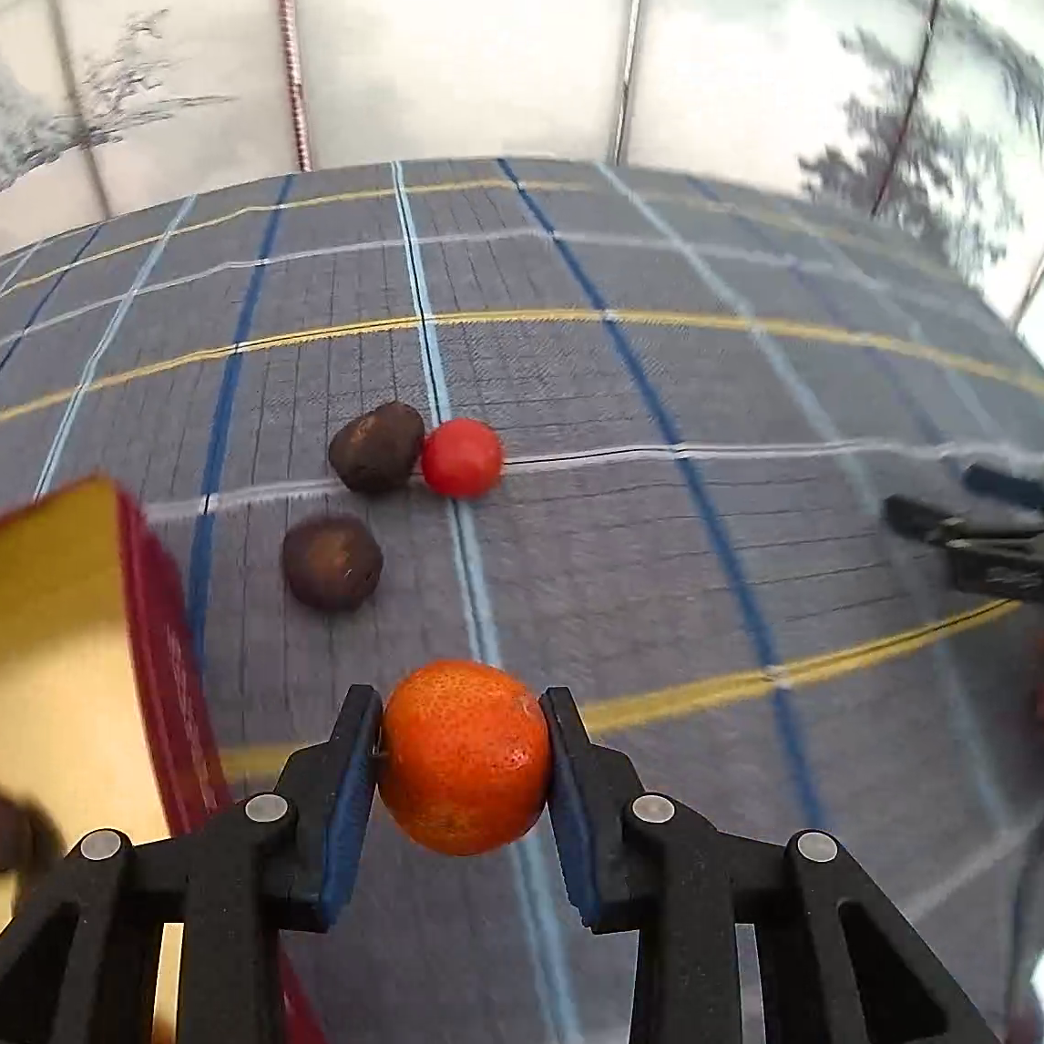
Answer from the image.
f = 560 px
(1) Looking through the camera, how would the dark wrinkled fruit at pixel (374, 450) have to move, left/right, up/down and forward/back, to end up at the red tomato at pixel (461, 455)?
Solution: Right: 1.2 in, down: 0.1 in and forward: 0.1 in
(2) Considering the gripper fingers open to 3.3 in, is the dark wrinkled fruit at pixel (374, 450) too wide to fit between them? (Y/N)
Solution: N
(3) Quick check: is the red tomato at pixel (461, 455) narrow enough for fingers that open to 2 in? (Y/N)
Solution: Y
